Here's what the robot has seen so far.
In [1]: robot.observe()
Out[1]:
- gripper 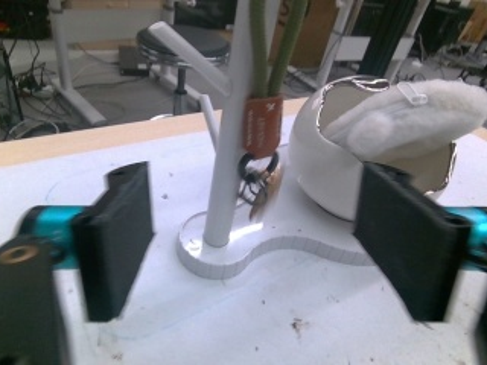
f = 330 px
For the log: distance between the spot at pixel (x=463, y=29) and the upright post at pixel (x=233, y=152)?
435.7 cm
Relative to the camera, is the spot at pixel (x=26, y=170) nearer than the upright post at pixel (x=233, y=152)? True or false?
false
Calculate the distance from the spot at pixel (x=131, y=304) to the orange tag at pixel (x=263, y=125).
14.3 cm
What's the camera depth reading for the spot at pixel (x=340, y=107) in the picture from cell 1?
29.8 cm
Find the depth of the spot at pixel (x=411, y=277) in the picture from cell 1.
8.3 cm
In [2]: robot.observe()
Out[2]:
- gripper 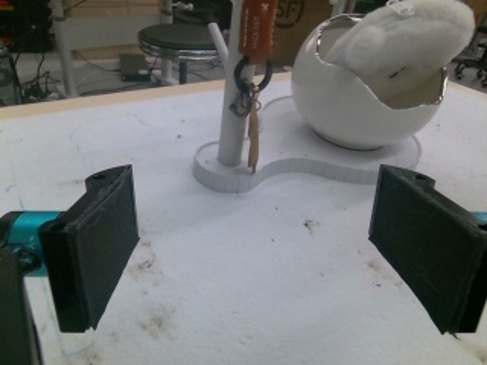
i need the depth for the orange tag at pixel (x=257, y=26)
20.8 cm
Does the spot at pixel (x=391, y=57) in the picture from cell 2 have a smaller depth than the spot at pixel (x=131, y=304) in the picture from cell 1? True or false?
false
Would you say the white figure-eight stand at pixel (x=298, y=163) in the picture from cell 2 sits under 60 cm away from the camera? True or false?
true
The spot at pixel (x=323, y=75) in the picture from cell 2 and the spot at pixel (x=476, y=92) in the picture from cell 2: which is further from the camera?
the spot at pixel (x=476, y=92) in the picture from cell 2
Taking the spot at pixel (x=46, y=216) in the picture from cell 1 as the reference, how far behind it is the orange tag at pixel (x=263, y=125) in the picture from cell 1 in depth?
10.9 cm
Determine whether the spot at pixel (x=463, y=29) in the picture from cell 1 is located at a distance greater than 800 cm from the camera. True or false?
false
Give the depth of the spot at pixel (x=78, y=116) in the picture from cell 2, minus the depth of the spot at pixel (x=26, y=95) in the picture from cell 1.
-119.5 cm
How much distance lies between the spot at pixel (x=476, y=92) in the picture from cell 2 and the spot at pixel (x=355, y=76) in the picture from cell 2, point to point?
46.7 cm
